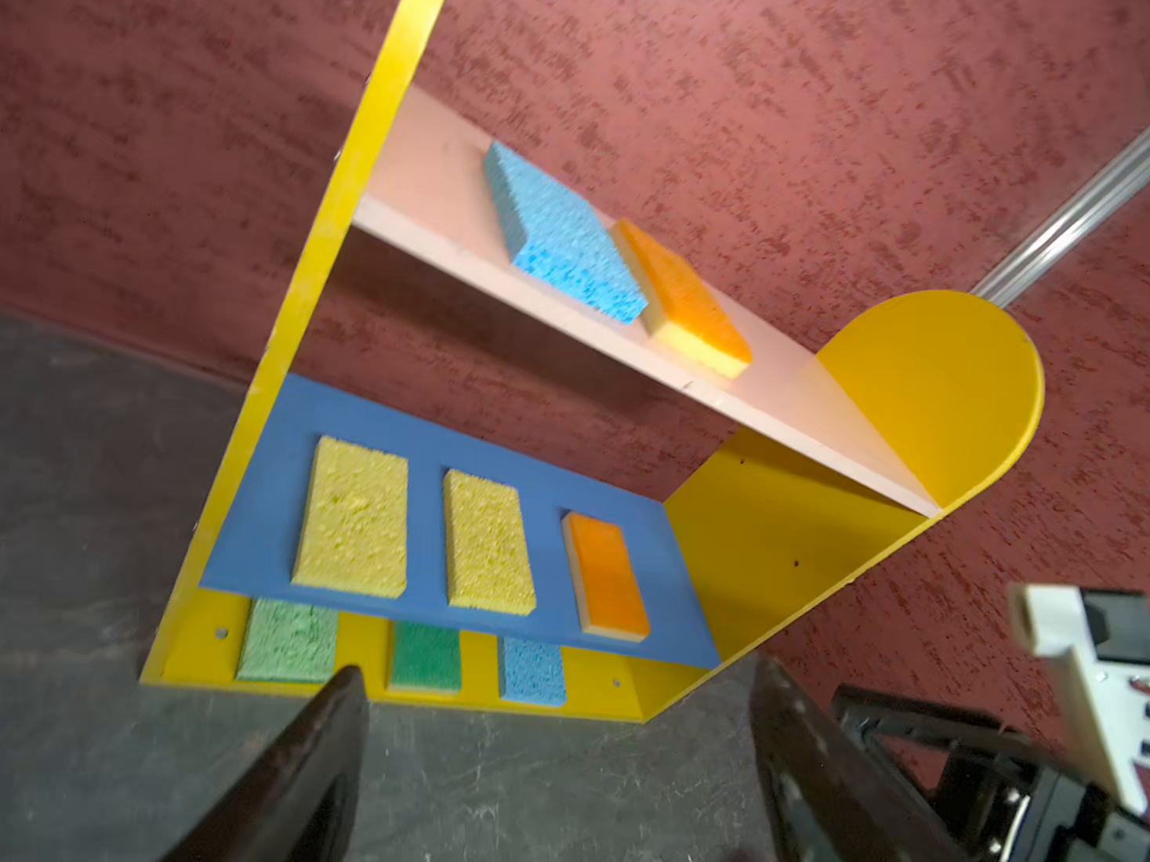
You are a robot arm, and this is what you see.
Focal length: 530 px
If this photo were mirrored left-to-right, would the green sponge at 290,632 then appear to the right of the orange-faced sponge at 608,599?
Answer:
Yes.
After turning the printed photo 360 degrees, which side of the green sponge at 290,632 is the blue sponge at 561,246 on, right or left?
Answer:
Right.
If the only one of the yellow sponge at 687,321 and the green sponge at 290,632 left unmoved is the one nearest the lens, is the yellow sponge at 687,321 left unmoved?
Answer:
Yes.
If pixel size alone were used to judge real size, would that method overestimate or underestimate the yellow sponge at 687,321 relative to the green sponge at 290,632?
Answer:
Overestimate.
